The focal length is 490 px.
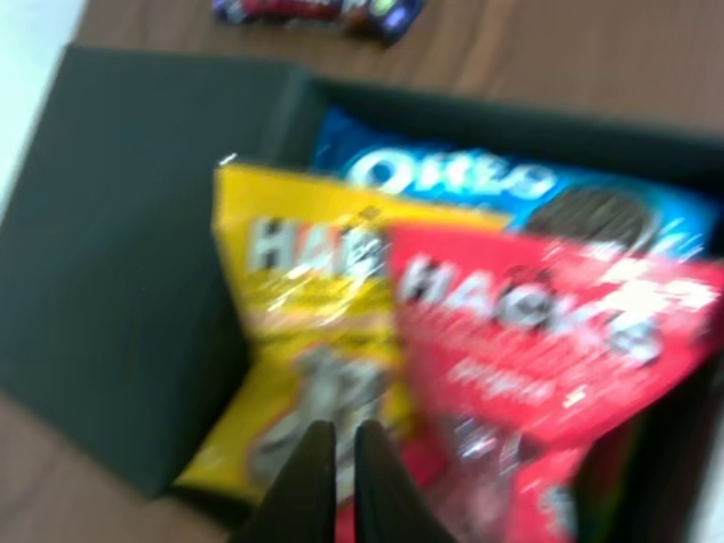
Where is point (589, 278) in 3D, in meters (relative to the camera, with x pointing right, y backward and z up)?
(0.074, -0.164, -0.002)

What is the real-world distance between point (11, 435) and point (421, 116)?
354mm

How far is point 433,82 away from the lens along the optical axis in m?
0.283

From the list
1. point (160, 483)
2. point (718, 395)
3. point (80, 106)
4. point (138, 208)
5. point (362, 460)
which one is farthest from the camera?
point (80, 106)

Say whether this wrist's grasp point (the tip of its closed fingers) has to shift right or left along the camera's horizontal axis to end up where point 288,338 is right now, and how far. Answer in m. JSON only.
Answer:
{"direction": "left", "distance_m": 0.024}

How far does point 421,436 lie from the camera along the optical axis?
0.627ft

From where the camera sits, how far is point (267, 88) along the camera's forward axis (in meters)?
0.216

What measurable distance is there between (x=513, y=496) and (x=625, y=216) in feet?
0.355

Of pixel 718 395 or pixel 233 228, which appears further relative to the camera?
pixel 233 228

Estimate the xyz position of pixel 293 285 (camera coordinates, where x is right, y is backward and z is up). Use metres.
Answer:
(-0.028, -0.195, -0.006)

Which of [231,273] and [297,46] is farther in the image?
[297,46]

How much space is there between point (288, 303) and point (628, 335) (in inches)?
4.71

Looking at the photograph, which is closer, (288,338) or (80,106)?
(288,338)

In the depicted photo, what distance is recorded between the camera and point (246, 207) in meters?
0.193

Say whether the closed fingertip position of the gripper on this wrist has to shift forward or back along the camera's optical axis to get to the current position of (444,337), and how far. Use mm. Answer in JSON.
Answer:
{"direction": "forward", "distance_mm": 81}

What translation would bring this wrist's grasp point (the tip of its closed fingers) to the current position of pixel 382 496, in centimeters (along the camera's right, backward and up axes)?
(0.8, 3.1, 0.4)

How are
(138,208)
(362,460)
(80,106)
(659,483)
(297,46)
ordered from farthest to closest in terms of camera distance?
(297,46)
(80,106)
(138,208)
(659,483)
(362,460)

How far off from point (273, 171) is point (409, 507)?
0.503 feet

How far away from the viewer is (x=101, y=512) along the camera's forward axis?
0.300 metres

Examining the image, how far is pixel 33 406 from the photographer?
0.233 metres

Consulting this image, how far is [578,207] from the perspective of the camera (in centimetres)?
18.9

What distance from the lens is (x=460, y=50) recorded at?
28.2cm

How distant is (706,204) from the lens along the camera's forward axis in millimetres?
184

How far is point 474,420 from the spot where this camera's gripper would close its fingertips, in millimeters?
89

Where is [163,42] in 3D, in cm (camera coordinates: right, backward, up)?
(-14.9, -36.0, 17.2)

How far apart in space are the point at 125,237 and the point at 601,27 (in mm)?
265

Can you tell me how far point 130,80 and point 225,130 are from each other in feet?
0.252
